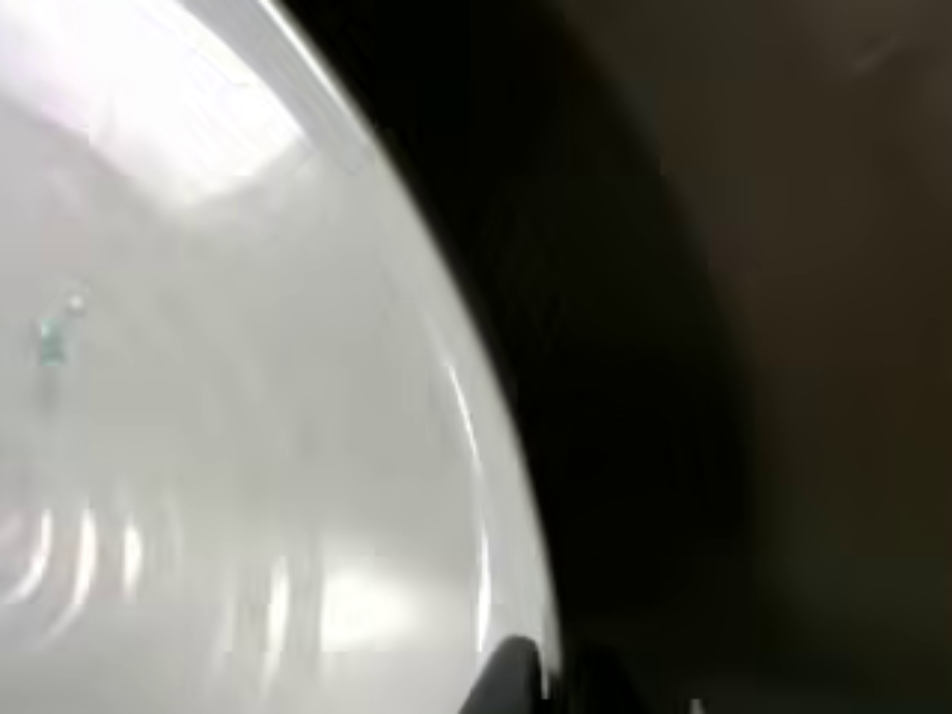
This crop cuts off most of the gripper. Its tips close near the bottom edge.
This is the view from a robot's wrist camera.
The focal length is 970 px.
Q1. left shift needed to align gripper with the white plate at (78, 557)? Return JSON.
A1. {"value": true}

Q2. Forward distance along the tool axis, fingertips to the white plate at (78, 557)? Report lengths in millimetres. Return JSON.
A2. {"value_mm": 27}

